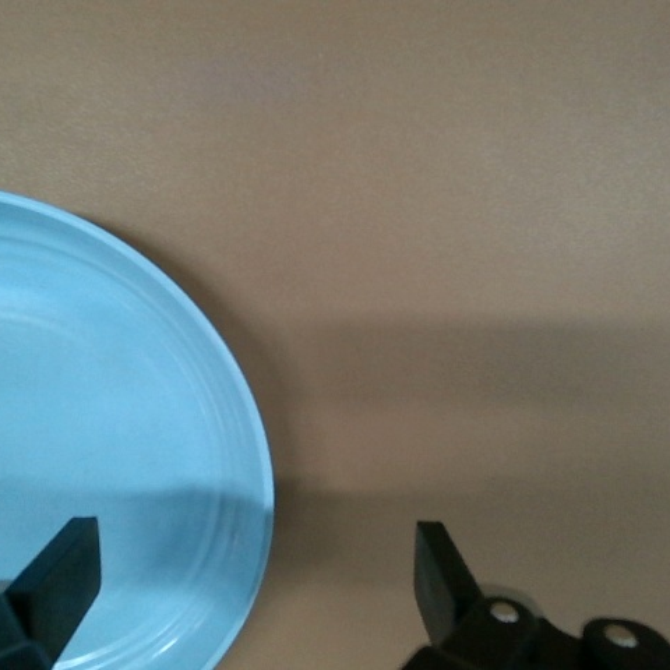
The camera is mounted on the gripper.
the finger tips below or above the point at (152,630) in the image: above
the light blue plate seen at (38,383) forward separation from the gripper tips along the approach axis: 0.03 m
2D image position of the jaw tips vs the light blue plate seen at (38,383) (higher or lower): lower
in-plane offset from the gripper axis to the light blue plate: left 0.08 m, up 0.04 m
